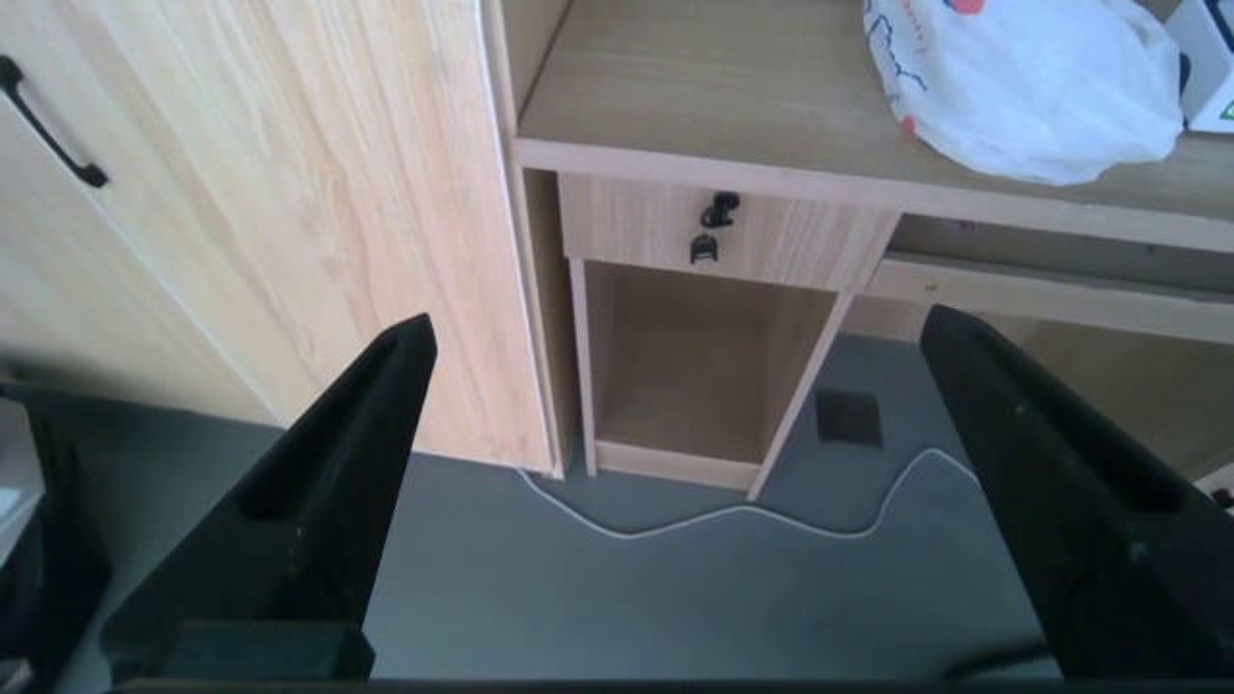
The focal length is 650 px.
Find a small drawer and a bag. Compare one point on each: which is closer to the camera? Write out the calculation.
Small drawer: at (795, 241), depth ~ 58.3 cm
Bag: at (1030, 83), depth ~ 44.6 cm
Comparison: 44.6 < 58.3
Answer: bag
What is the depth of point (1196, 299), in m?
0.579
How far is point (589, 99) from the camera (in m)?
0.554
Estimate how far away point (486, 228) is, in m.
0.614
